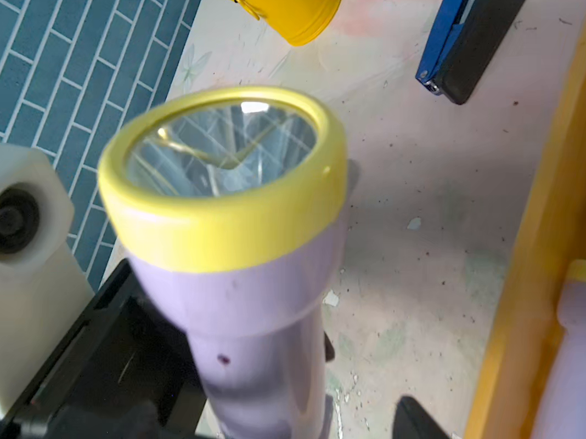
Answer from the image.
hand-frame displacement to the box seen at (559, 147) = right 0.14 m, up 0.03 m, forward 0.11 m
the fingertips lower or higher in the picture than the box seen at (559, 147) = lower
